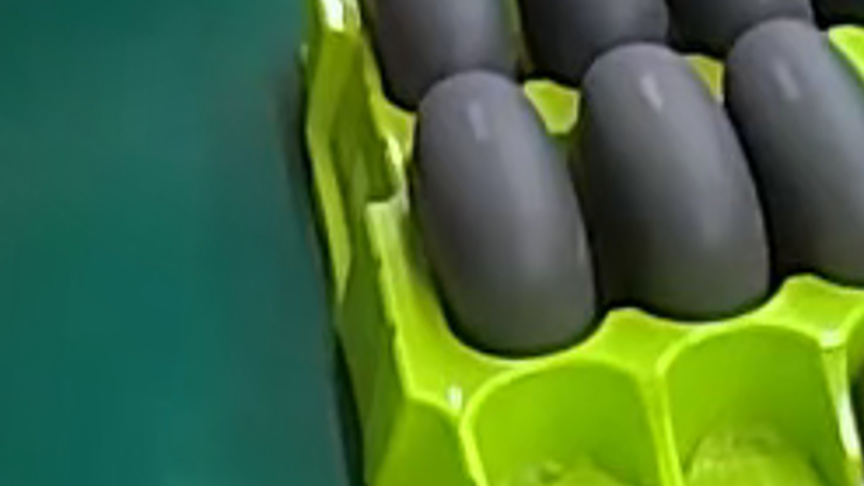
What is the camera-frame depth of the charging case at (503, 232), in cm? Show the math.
Edges: (459, 73), (537, 358)
Actual span parallel to the image plane ≈ 5.1 cm
Apparent span = √((537 - 459)² + (358 - 73)²) = 295 px
Focal length ≈ 2040 px
Depth = focal length × actual span / apparent span = 2040 × 5.1 / 295 = 35.3 cm
